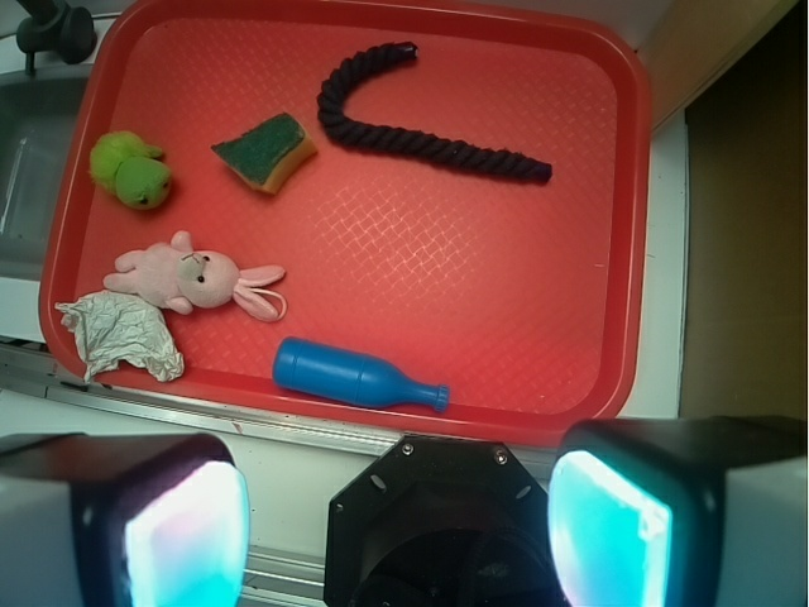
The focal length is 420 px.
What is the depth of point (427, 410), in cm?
27.4
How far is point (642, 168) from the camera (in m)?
0.280
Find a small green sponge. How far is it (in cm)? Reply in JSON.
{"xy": [273, 148], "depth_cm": 27.2}
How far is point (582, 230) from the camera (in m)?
0.288
